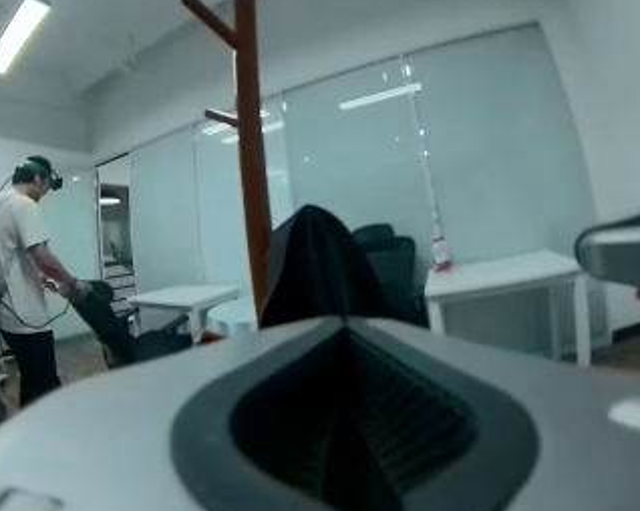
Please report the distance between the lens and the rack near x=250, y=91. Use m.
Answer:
~0.352m
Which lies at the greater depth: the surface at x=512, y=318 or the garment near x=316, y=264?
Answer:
the surface at x=512, y=318
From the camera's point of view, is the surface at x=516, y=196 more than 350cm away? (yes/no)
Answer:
no
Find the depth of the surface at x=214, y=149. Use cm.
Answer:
~273.2cm
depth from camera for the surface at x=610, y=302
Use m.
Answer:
~1.753m
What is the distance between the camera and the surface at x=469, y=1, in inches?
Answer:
~67.7in
